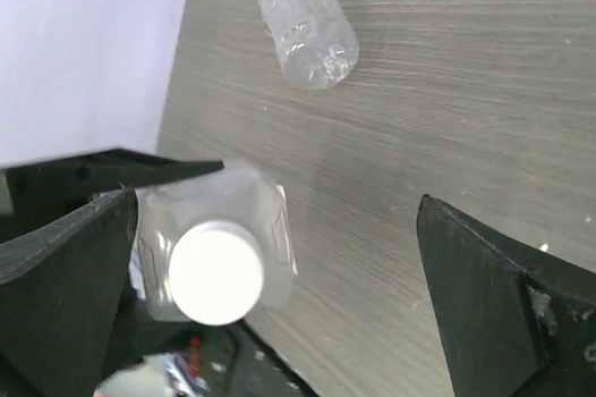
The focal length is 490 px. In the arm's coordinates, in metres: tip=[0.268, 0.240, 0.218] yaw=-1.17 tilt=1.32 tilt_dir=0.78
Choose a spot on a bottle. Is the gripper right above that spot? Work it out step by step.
Bottle: at (312, 33)
Going straight down, the gripper lands at: (588, 233)
Offset right in the image ≈ -0.142 m
Offset up in the image ≈ 0.154 m
Image right, in the arm's axes = (cos(yaw), sin(yaw)) = (cos(-1.17), sin(-1.17)) = (0.390, -0.921)
Image up, in the arm's axes = (-sin(yaw), cos(yaw)) = (0.921, 0.390)
Move = offset right × image right + offset up × image up = -0.142 × (0.390, -0.921) + 0.154 × (0.921, 0.390) = (0.086, 0.191) m
Goal = tip + move = (0.268, 0.240) + (0.086, 0.191) = (0.354, 0.431) m
Distance to move = √(0.086² + 0.191²) = 0.209 m
Lined up (within 0.02 m)? 0.209 ≥ 0.02, so no
